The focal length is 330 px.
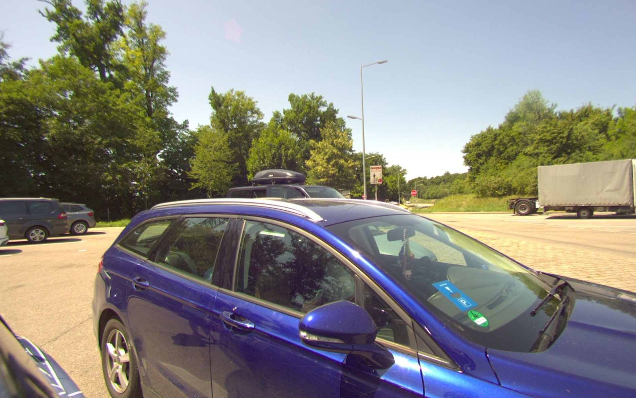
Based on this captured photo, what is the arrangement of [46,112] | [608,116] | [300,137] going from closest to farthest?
[46,112] < [608,116] < [300,137]

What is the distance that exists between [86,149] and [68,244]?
16.0 metres

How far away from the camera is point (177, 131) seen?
42847 mm

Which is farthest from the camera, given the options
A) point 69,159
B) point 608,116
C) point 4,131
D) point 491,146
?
point 491,146

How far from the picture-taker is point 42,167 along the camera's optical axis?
24.0 m

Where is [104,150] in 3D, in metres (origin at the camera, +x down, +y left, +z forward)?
(-3.73, 16.89, 26.19)

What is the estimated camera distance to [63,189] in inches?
984

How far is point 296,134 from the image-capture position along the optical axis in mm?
72740

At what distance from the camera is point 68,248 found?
1150 cm

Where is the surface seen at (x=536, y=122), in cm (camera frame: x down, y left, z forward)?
(-954, -2788, 4316)

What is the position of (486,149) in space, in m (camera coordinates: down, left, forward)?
(-6.55, -22.96, 46.07)

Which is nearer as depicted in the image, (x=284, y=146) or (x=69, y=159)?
(x=69, y=159)

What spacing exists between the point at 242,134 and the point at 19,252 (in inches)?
1480

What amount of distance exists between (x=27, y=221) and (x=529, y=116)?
50.0 m

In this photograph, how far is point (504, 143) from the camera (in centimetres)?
4535

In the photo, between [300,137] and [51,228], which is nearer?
[51,228]

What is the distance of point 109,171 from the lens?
25.1 m

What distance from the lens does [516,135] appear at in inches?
1878

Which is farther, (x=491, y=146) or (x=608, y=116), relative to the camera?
(x=491, y=146)

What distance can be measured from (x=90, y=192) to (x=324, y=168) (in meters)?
19.1

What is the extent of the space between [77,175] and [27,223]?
45.7 ft

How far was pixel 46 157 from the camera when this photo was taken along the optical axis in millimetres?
24315

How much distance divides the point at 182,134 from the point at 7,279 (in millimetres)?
38621
